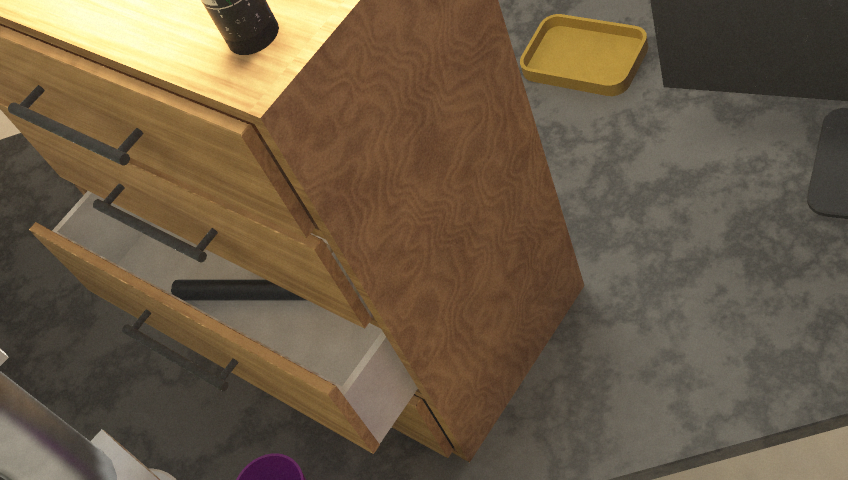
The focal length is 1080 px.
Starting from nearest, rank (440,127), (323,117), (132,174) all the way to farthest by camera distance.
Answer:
1. (323,117)
2. (440,127)
3. (132,174)

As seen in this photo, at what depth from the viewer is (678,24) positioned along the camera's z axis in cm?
125.0

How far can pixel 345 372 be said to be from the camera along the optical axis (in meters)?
1.186

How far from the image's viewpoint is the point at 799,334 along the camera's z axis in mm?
1245

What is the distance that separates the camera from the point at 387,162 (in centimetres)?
92.8

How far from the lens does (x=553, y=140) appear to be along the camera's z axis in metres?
1.513

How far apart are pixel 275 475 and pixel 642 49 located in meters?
0.781

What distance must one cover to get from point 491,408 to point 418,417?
4.61 inches

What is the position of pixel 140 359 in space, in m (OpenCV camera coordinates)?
(-0.394, 0.166, 1.497)

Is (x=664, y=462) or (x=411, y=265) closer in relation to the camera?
(x=411, y=265)

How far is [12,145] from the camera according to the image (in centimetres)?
184.2

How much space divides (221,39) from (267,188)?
122 mm

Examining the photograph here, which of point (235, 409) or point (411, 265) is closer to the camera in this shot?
point (411, 265)

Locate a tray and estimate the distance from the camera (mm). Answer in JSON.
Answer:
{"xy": [584, 54], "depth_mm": 1585}

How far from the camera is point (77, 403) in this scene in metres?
1.484

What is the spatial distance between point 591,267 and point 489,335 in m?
0.238

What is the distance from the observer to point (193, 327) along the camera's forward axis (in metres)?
1.143

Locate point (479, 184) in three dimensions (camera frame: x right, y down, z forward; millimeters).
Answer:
(55, -55, 1067)
